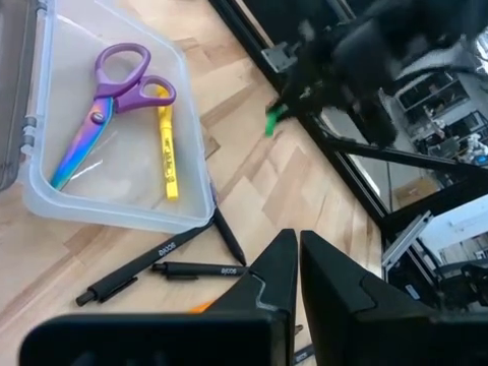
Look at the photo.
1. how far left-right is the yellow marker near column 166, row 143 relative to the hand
Left 0.110 m
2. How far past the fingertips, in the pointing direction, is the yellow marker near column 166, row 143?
Roughly 0.217 m
